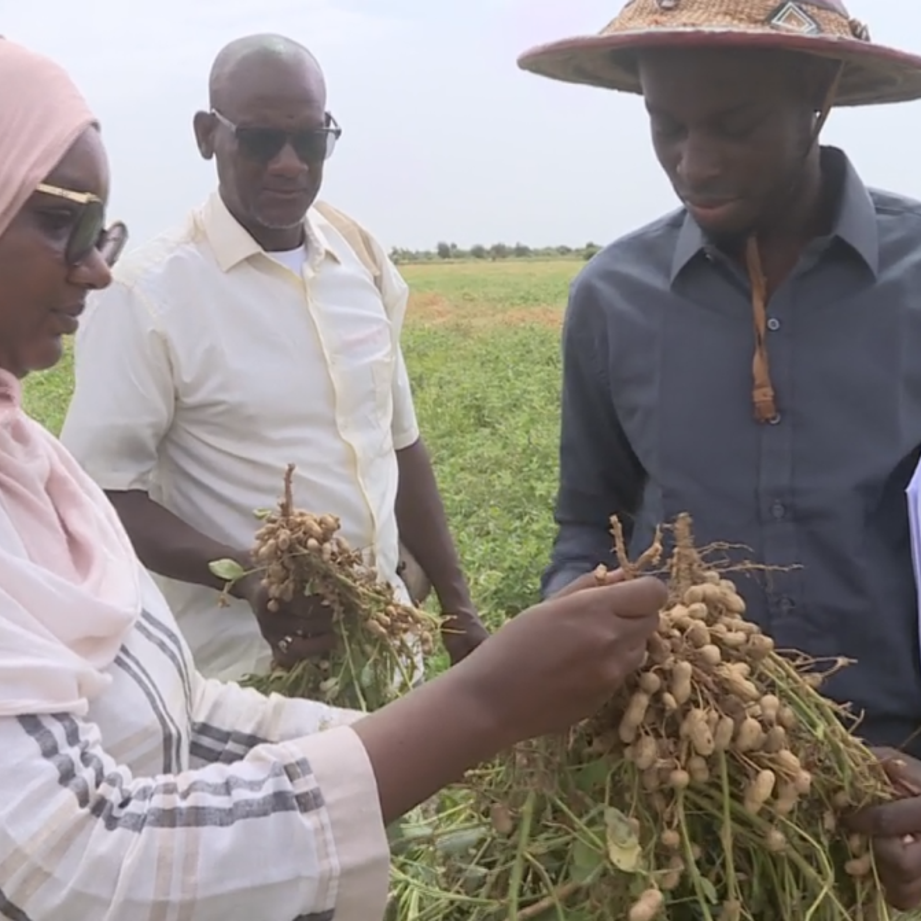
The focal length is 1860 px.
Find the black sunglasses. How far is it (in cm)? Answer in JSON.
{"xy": [277, 137], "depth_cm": 252.5}
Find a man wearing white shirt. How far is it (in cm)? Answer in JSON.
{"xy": [260, 378], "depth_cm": 243.3}
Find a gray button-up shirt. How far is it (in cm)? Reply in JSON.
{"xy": [835, 460], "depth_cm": 175.0}
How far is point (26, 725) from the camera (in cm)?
139.5
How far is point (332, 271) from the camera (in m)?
2.602
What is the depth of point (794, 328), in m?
1.792
